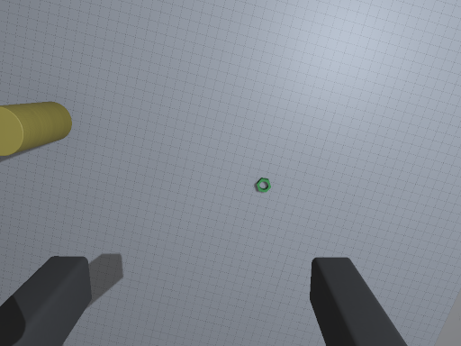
fingertips to the cylinder @ (31,125) along approach axis - 18.6 centimetres.
the nut @ (264,189) distance to camera - 36.8 centimetres.
lateral move to align with the nut @ (264,189) - 4.3 centimetres right.
lateral move to align with the cylinder @ (31,125) - 15.0 centimetres left.
Image up/down needed from the gripper axis for the cylinder @ (31,125) - Up.
